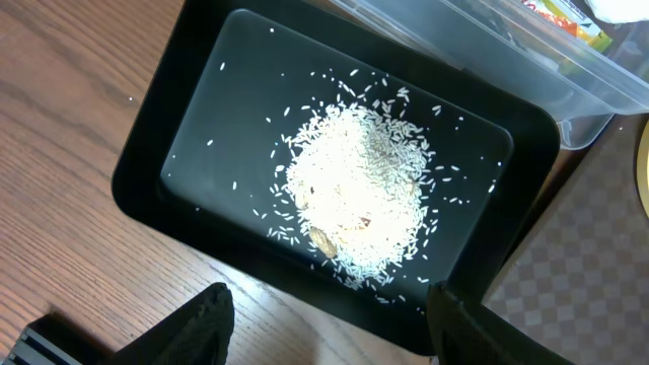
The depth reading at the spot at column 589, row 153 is 25.0 centimetres.
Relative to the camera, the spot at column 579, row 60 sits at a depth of 15.5 centimetres.
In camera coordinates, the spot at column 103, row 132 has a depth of 27.3 centimetres.
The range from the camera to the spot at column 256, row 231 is 26.8 centimetres.
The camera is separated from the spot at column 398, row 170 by 25.7 centimetres.
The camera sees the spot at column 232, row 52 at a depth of 26.1 centimetres.
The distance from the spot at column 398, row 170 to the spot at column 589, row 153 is 14.7 centimetres.
